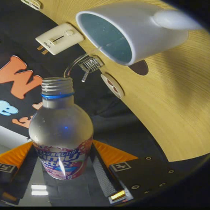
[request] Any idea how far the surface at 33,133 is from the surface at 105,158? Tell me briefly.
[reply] Around 7.2 cm.
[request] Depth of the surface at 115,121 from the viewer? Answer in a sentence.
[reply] The depth is 149.3 cm.
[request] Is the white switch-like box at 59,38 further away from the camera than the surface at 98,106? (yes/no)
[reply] No
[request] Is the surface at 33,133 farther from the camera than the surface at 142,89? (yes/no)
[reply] No
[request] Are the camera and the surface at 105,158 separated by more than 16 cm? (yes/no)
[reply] No
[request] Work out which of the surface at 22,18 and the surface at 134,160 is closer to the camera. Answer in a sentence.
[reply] The surface at 134,160 sits closer.
